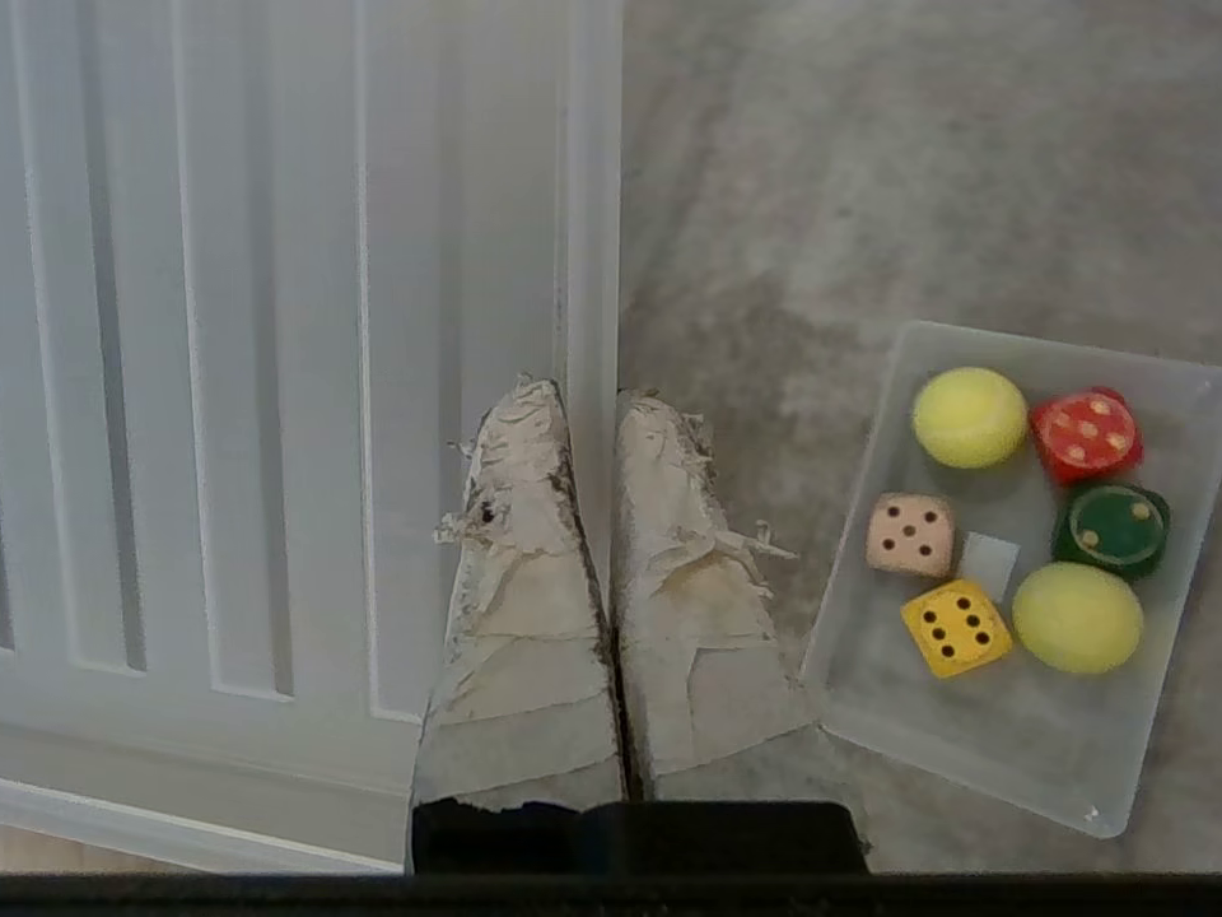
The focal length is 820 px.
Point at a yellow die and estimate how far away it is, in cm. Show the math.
Position in the image: (951, 619)
Edges: (918, 647), (996, 609)
Apparent span = sqrt((996 - 918)**2 + (647 - 609)**2) = 87 px
True span ~ 5.2 cm
Depth = focal length * true span / apparent span = 820 * 5.2 / 87 = 49.0 cm
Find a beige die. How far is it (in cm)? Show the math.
Position in the image: (912, 520)
Edges: (908, 572), (913, 494)
Apparent span = sqrt((913 - 908)**2 + (572 - 494)**2) = 78 px
True span ~ 5.2 cm
Depth = focal length * true span / apparent span = 820 * 5.2 / 78 = 54.7 cm
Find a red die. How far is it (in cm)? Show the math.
Position in the image: (1087, 434)
Edges: (1074, 394), (1098, 476)
Apparent span = sqrt((1098 - 1074)**2 + (476 - 394)**2) = 85 px
True span ~ 5.6 cm
Depth = focal length * true span / apparent span = 820 * 5.6 / 85 = 54.0 cm
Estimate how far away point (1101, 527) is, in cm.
49.8
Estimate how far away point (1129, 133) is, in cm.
58.0
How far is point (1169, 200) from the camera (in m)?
0.561
